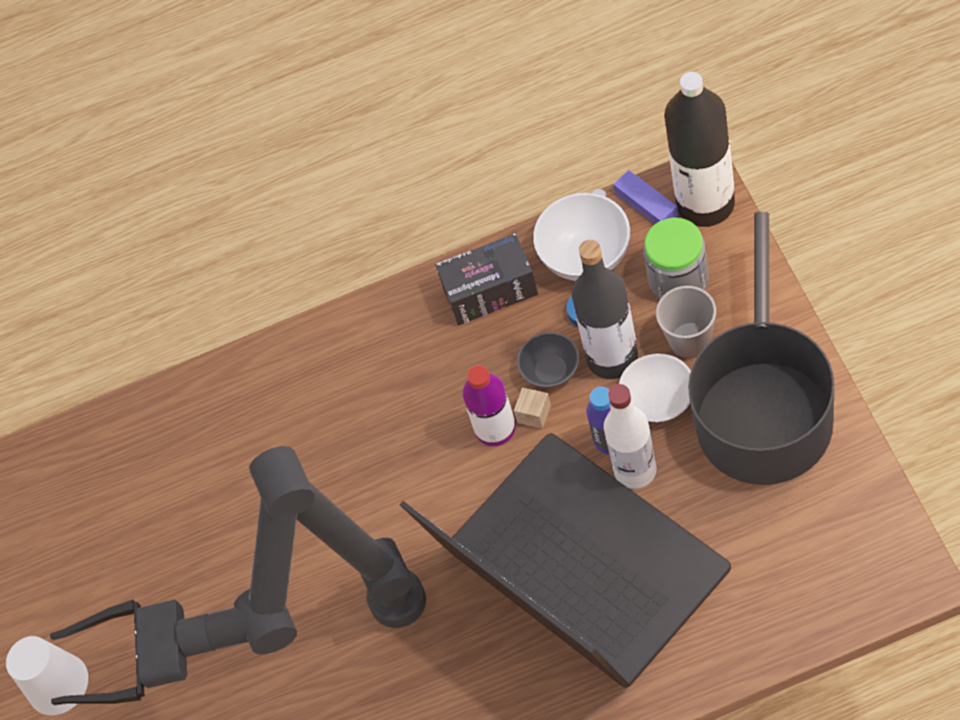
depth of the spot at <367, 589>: 10 feet.
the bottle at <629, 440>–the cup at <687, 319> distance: 1 foot.
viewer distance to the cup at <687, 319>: 11 feet.
